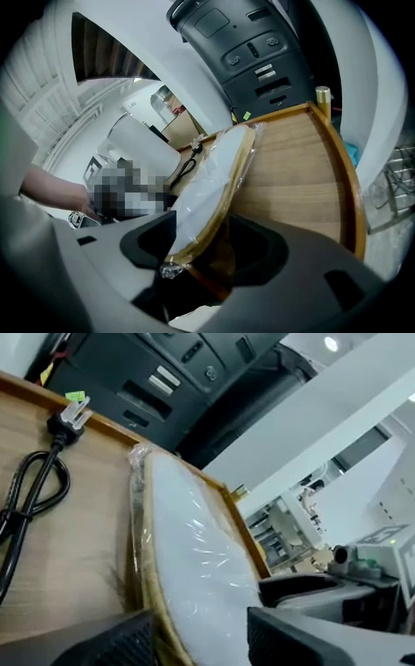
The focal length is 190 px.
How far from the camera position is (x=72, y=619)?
0.246 ft

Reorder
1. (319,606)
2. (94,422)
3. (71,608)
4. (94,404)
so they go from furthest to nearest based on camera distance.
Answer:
(94,404) > (94,422) > (319,606) > (71,608)

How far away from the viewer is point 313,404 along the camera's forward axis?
24.64 inches

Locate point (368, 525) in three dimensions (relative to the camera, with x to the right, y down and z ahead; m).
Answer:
(4.523, 0.610, 4.218)

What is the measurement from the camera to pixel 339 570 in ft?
0.576

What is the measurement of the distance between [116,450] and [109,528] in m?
0.100

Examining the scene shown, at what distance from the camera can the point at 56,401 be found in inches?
5.51

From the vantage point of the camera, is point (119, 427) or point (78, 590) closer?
point (78, 590)

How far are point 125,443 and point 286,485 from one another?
2.287ft

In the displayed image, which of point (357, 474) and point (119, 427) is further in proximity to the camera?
point (357, 474)

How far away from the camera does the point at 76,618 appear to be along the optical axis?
0.254 ft

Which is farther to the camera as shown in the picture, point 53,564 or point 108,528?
point 108,528

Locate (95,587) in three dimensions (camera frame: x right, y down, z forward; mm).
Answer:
(-71, 54, 98)

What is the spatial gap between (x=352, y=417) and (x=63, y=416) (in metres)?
0.784

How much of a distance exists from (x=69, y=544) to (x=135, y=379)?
0.613 metres

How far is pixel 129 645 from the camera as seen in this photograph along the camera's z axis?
0.059 m

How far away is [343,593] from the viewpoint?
0.391 feet

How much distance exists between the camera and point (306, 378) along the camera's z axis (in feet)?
2.818

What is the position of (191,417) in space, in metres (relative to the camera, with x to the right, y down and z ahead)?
(-0.066, -0.347, 0.761)

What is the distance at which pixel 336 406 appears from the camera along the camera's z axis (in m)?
0.571

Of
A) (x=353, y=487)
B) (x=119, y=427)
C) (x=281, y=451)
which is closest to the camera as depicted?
(x=119, y=427)

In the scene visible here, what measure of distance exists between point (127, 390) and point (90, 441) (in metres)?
0.507

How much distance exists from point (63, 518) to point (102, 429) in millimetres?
123
